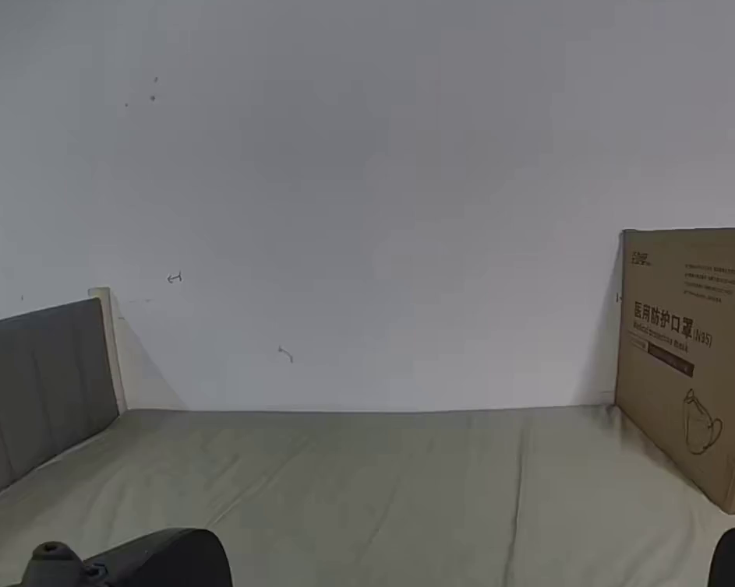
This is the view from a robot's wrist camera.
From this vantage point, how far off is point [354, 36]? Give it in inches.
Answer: 43 inches.
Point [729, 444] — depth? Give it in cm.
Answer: 54 centimeters.
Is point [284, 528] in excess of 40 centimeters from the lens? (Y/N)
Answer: Y.
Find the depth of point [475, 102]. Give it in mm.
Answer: 1064 millimeters.
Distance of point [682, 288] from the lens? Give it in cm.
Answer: 74 centimeters.
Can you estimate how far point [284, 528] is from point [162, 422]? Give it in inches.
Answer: 26 inches.
